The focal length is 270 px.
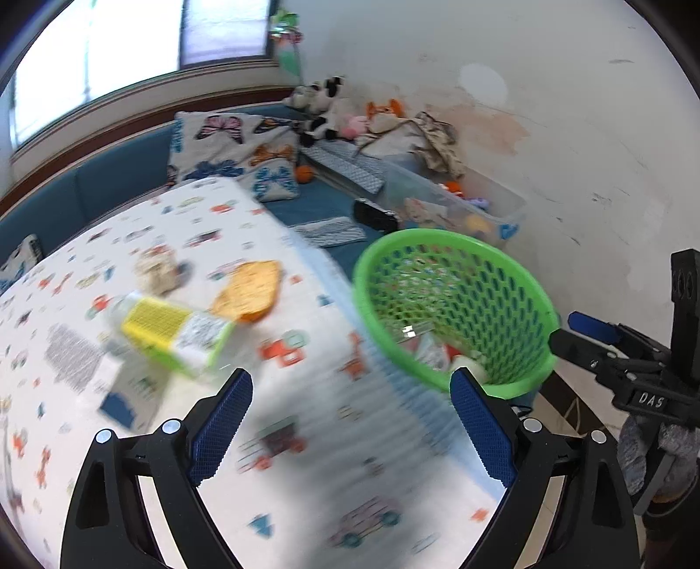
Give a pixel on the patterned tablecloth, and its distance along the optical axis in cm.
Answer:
(306,438), 17.9 cm

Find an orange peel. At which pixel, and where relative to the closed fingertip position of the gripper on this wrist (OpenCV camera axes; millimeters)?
(250, 291), offset (-99, -41, 127)

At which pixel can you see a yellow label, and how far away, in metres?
[171, 337], 0.161 metres

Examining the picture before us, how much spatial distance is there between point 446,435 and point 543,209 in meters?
0.840

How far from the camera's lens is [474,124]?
0.730 meters

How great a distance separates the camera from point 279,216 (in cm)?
93.9

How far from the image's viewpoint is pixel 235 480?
14.8 centimetres

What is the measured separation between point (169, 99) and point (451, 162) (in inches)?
68.01

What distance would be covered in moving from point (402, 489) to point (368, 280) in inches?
9.01

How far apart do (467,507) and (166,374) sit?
0.274 meters

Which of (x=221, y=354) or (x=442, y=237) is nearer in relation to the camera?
(x=221, y=354)

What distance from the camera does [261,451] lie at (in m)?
0.167

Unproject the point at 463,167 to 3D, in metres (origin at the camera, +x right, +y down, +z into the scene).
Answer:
(0.397, -0.453, 0.800)

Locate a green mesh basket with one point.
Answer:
[455,280]

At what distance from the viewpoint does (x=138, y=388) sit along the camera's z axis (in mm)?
151

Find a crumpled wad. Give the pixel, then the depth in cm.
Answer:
(155, 269), 22.5 cm

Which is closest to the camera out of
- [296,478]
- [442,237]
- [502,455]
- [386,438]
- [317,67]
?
[502,455]

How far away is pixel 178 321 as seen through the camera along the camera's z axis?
171mm

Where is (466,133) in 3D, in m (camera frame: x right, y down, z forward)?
(0.422, -0.590, 0.770)

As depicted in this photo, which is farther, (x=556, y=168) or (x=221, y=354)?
(x=556, y=168)

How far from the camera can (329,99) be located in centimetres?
100.0

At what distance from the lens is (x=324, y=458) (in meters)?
0.170
